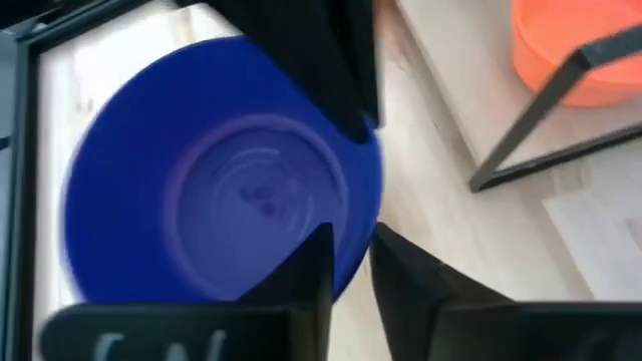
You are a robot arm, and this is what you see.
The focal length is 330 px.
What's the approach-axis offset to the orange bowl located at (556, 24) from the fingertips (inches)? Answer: That'd be 7.1 in.
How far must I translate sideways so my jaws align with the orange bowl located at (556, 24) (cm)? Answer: Around 17.0 cm to the right.
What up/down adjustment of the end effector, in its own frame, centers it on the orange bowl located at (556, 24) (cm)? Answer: Shift 8.7 cm up.
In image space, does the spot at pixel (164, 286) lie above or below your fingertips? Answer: In the photo, the spot at pixel (164, 286) is below the fingertips.
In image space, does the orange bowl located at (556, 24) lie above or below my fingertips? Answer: The orange bowl located at (556, 24) appears above the fingertips in the photo.
